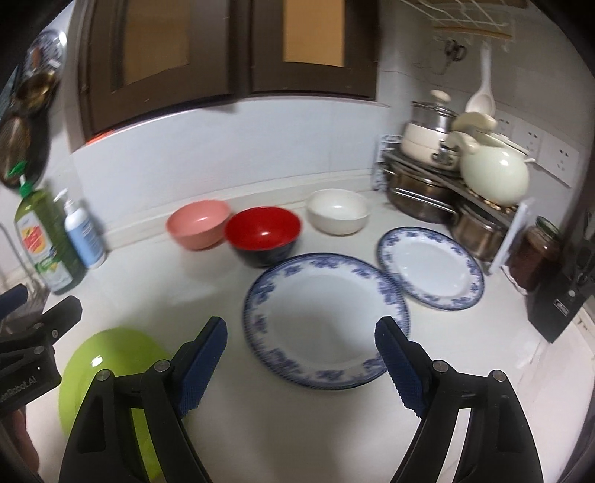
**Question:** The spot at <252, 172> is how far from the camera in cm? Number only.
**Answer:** 46.4

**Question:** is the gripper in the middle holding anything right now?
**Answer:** no, its jaws are open and not holding anything.

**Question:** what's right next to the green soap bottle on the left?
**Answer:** a white and blue pump bottle

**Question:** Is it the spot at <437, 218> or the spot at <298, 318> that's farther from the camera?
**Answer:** spot at <437, 218>

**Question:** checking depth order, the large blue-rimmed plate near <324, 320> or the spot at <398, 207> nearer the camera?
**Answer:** large blue-rimmed plate near <324, 320>

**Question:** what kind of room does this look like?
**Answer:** it looks like a kitchen with a white countertop.

